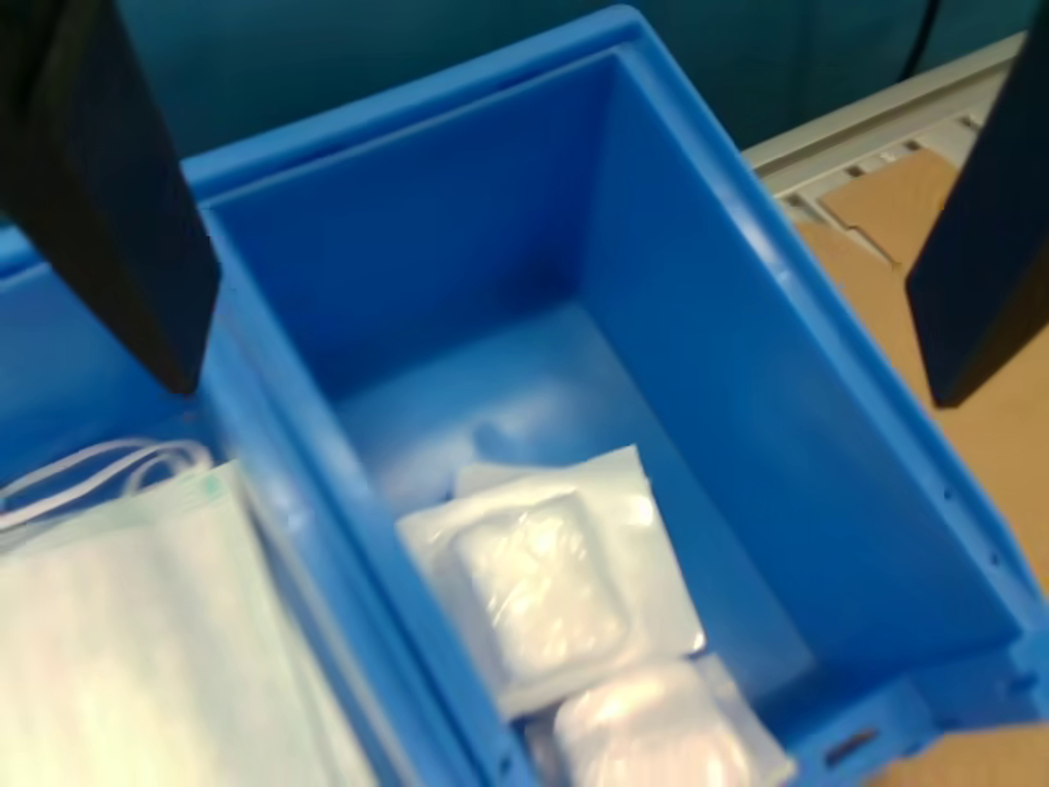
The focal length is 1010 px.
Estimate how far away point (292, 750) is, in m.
0.323
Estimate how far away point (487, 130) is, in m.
0.302
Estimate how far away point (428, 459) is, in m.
0.374
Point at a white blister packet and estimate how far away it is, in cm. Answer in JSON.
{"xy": [551, 569], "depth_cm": 30.6}
